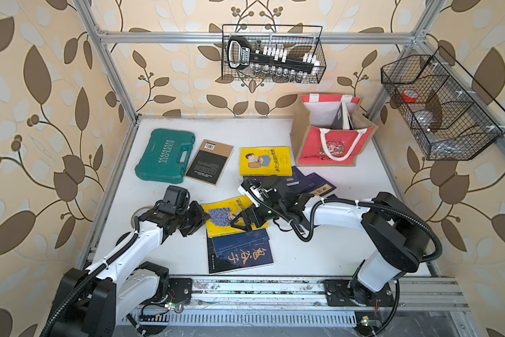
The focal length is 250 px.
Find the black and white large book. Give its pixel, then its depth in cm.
(344, 121), 92.3 cm
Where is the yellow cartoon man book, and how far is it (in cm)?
(254, 161), 102.4 cm
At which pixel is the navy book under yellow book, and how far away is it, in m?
(297, 181), 0.952 m
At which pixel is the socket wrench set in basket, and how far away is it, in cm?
(267, 64), 87.2 cm
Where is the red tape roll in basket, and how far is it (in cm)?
(409, 96), 81.3 cm
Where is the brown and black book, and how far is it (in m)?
(208, 167), 1.023 m
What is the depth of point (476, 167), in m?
0.711
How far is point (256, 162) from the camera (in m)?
1.021
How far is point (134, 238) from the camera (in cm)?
53.9
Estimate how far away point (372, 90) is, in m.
1.126
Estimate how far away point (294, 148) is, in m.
1.090
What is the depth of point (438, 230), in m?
0.832
